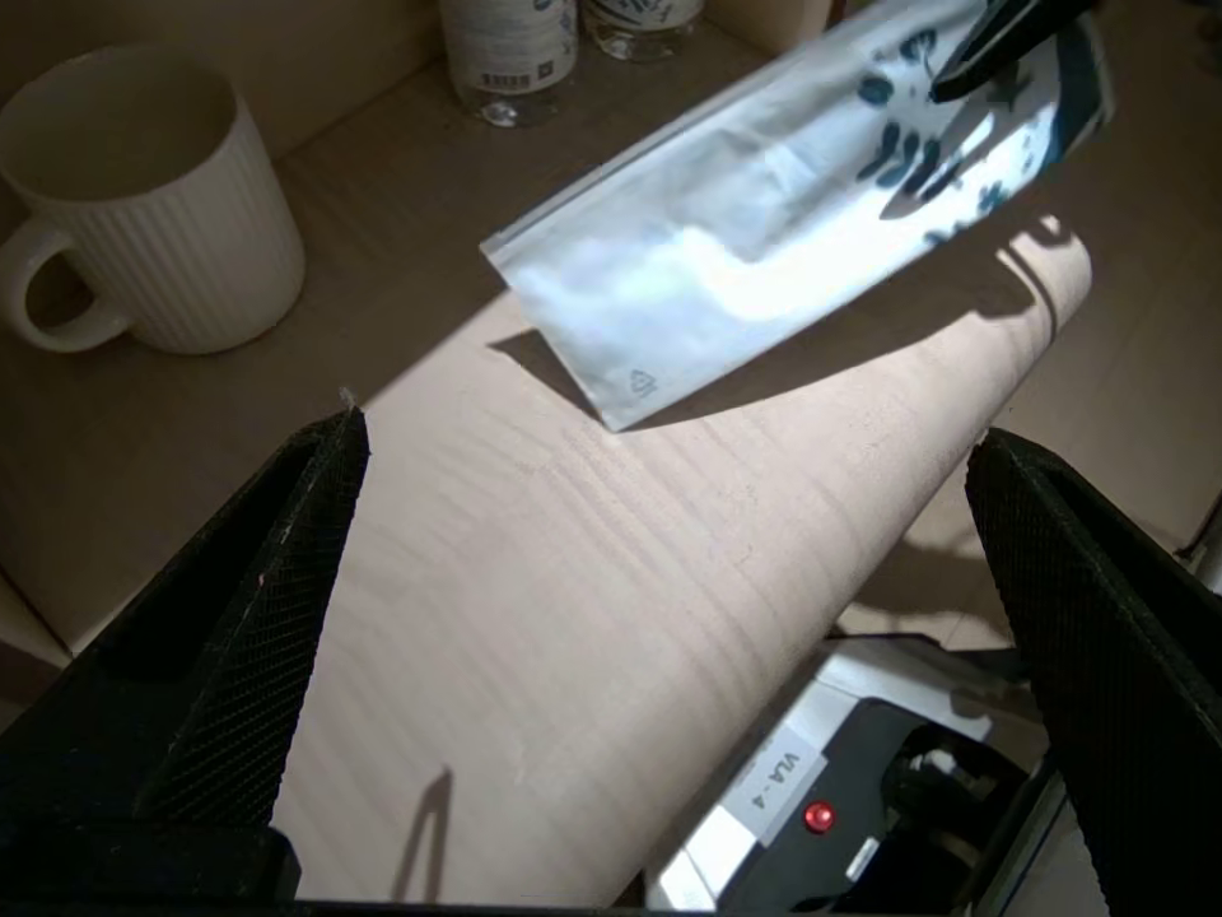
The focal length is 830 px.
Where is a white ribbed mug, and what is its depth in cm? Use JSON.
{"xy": [129, 154], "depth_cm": 34.9}
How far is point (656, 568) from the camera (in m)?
0.332
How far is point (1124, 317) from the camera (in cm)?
138.0
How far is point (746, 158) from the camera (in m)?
0.306
